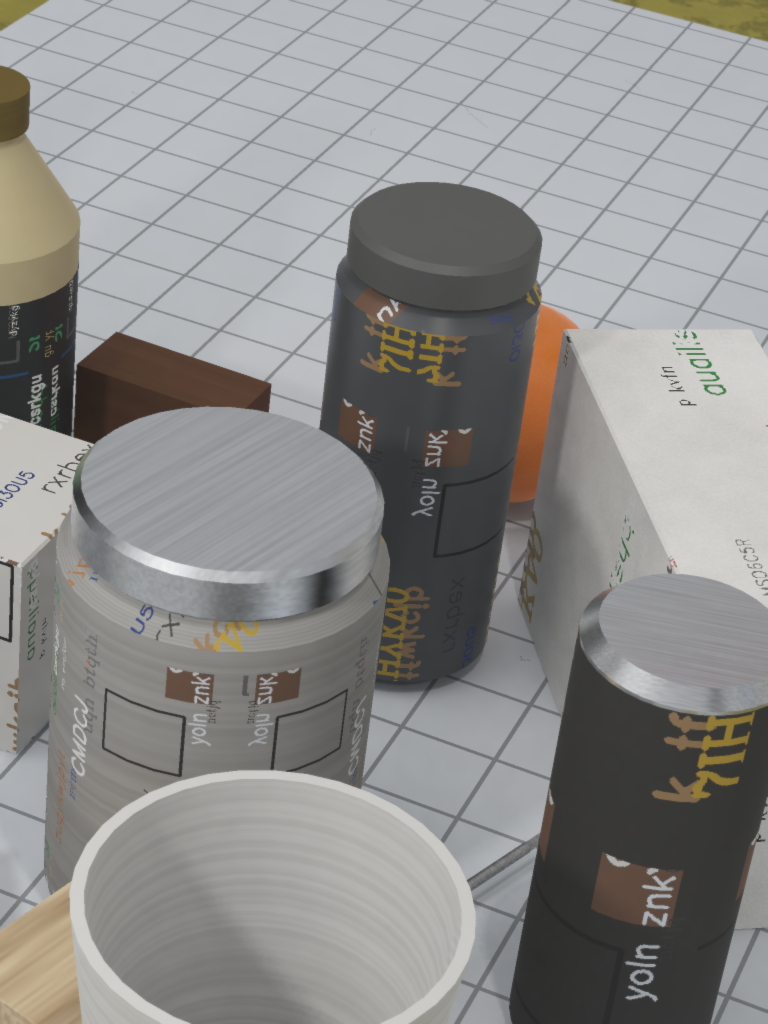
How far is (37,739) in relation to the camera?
2.430 feet

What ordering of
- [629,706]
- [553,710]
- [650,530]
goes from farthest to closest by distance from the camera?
[553,710] → [650,530] → [629,706]

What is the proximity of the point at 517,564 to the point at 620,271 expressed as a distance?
0.734 ft

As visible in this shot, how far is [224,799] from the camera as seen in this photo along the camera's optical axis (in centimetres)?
56.4

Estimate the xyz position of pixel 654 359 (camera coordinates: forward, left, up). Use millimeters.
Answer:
(756, -82, 46)

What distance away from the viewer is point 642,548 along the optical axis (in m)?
0.692

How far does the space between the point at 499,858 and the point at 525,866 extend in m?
0.015

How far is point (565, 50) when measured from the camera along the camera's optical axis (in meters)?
1.210

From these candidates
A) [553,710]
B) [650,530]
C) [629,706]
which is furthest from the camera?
[553,710]

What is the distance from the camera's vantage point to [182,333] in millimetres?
947

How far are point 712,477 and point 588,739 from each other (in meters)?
0.136

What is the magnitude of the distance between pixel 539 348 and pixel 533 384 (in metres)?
0.014

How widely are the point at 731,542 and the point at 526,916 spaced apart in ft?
0.385

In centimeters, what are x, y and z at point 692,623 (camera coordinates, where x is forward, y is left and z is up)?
(59.4, -7.3, -2.7)

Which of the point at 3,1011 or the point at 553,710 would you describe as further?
the point at 553,710

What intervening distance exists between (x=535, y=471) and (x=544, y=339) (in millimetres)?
45

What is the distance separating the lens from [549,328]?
33.23 inches

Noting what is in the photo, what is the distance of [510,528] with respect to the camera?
0.860m

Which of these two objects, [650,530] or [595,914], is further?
[650,530]

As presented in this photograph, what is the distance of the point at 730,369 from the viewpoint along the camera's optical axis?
0.756 meters

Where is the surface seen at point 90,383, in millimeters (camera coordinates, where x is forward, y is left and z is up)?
(847, 100, 44)

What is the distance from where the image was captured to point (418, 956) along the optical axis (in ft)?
1.837
